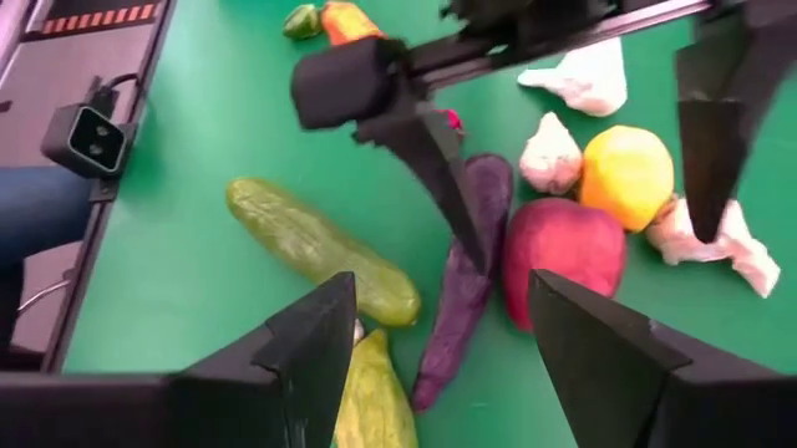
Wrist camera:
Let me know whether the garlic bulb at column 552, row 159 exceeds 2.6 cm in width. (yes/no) Yes.
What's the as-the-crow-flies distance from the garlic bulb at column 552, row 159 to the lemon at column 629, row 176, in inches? 1.8 in.
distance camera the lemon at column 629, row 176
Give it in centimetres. 23.3 cm.
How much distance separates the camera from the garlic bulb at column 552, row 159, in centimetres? 25.9 cm.
